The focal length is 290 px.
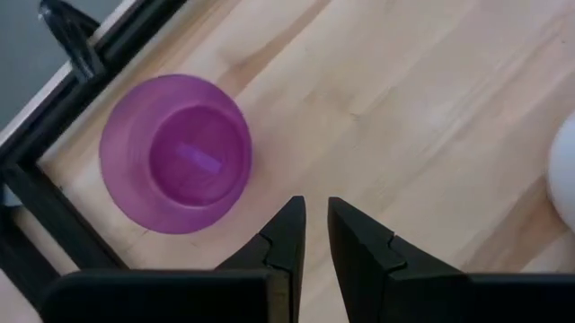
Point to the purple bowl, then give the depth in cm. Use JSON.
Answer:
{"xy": [176, 153], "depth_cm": 27.4}

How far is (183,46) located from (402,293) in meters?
0.293

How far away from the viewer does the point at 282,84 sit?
0.267 meters

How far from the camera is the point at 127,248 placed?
0.276m

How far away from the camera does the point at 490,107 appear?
0.248 metres

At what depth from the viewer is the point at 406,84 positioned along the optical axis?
25.6cm

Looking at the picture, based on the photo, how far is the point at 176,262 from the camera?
271mm

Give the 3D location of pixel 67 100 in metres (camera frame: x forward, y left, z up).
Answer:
(0.265, 0.205, 0.059)

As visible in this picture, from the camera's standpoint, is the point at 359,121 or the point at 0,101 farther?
the point at 0,101

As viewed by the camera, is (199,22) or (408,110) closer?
(408,110)

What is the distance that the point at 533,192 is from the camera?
0.241 meters

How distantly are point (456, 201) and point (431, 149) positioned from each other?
49 millimetres

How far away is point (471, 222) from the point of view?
245 mm

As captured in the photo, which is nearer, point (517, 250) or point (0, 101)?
point (517, 250)

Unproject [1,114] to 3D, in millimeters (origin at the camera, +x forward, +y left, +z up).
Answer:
(280, 280, 49)

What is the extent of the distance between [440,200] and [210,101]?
8.79 inches

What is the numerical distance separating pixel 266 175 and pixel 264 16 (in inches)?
5.87

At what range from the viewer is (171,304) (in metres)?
0.035
